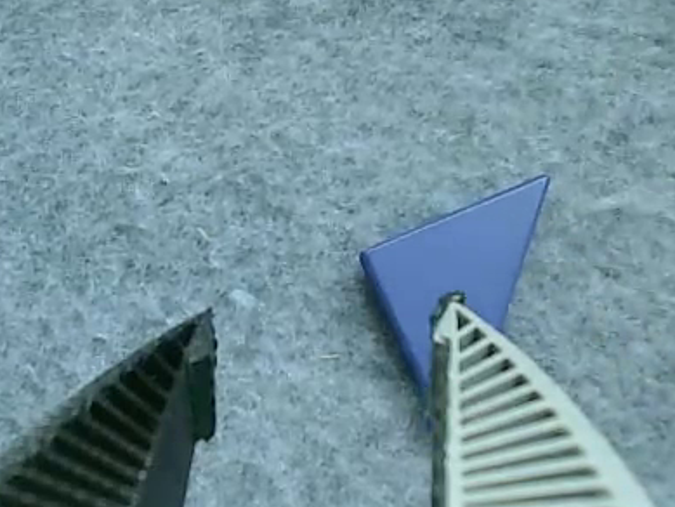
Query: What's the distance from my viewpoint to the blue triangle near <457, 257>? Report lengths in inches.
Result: 7.0 in
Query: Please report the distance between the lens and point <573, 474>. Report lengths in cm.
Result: 8.8 cm
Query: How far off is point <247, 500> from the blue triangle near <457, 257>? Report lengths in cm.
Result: 7.0 cm
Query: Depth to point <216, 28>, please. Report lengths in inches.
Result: 8.1 in
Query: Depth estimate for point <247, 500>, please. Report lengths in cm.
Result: 17.1 cm
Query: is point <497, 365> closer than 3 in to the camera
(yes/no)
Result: no
